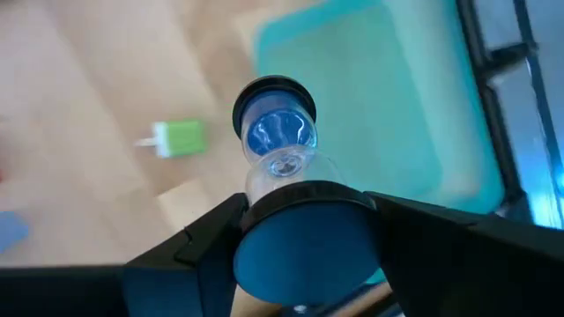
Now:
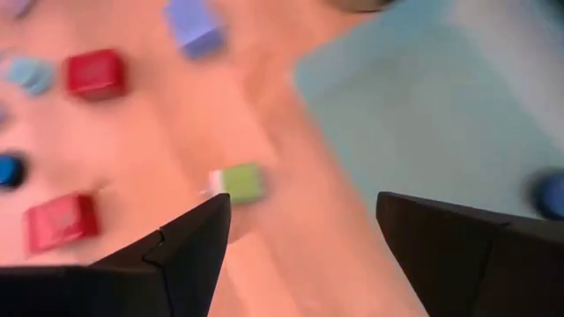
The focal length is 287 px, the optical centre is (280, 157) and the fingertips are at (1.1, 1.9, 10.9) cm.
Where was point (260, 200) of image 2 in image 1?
[201, 152]
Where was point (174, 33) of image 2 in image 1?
out of view
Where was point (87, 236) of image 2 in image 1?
out of view
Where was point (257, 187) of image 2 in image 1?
[203, 144]
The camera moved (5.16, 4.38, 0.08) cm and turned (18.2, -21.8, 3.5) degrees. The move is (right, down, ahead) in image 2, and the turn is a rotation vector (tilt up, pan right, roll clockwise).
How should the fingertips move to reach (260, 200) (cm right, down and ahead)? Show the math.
Match in image 1: (201, 152)
Lens distortion: small
With the camera's turn undone = (201, 152) rotated by (-18.2, 21.8, -3.5) degrees = (315, 247)
Parallax in x = 315 - 260 = 55 px
Pixels from centre = 315 - 280 = 35 px
Depth = (focal length × move right - pixels from centre × move ahead) / parallax = (287 × 5.16 - 35 × 0.08) / 55 = (1480.92 - 2.8) / 55 = 1478.12 / 55 = 26.9 cm
Right of the camera = (x - centre x) × depth / focal length = (260 - 280) × 26.9 / 287 = -1.9 cm
Down from the camera = (y - centre y) × depth / focal length = (200 - 157) × 26.9 / 287 = 4.0 cm
Offset = (right, down, depth) - fingertips = (-1.9, 4.0, 26.9) - (1.1, 1.9, 10.9) = (-3.0, 2.1, 16.0) cm
Between the fingers? no
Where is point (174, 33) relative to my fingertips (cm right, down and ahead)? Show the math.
Match in image 1: out of view, so can't triangulate
Depth ≈ 29.0 cm
Right of the camera = (x - centre x) × depth / focal length = (174 - 280) × 29.0 / 287 = -10.7 cm
Down from the camera = (y - centre y) × depth / focal length = (33 - 157) × 29.0 / 287 = -12.5 cm
Offset = (right, down, depth) - fingertips = (-10.7, -12.5, 29.0) - (1.1, 1.9, 10.9) = (-11.8, -14.4, 18.1) cm
Between the fingers? no
